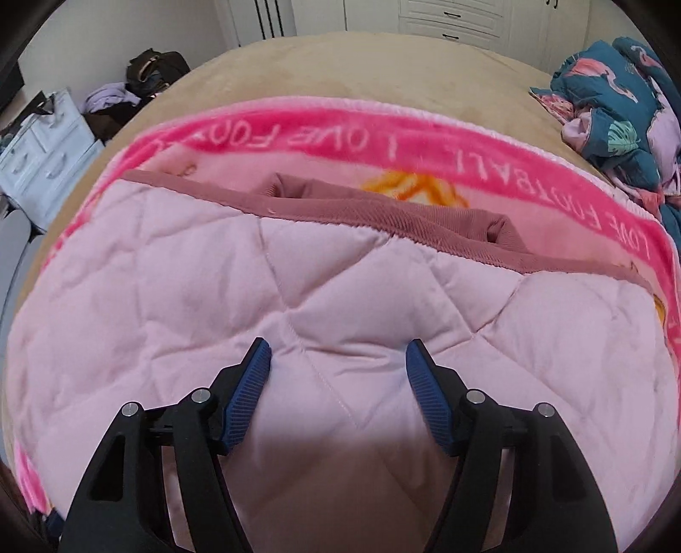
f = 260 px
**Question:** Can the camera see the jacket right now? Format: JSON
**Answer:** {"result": true}

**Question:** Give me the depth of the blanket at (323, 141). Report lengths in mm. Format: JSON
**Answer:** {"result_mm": 260}

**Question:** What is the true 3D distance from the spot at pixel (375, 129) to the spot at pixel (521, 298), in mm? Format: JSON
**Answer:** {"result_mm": 245}

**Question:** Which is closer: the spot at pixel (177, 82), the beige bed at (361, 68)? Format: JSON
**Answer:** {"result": "beige bed at (361, 68)"}

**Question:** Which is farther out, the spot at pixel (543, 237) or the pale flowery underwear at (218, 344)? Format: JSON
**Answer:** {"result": null}

